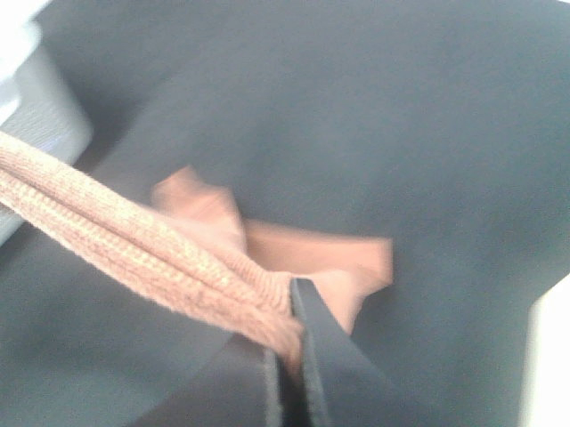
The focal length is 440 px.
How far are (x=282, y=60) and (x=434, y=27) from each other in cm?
24.9

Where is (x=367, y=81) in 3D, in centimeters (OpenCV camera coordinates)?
(12.5, -17.7, 67.8)

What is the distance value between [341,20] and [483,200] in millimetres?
368

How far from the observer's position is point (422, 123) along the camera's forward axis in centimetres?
64.2

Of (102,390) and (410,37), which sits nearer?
(102,390)

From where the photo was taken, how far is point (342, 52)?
703 mm

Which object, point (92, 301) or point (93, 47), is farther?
point (93, 47)

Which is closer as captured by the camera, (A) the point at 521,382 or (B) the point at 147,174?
(A) the point at 521,382

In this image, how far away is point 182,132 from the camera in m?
0.650

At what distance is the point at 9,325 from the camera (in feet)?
1.750

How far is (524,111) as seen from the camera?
25.15 inches

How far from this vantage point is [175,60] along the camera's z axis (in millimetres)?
710

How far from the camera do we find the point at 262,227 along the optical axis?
577mm

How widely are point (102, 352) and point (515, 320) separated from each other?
1.557 feet

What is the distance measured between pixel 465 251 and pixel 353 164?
0.183m

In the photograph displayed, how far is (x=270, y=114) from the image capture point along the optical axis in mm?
662

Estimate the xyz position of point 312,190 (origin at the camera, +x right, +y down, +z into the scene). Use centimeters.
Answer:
(3.6, -1.0, 60.1)
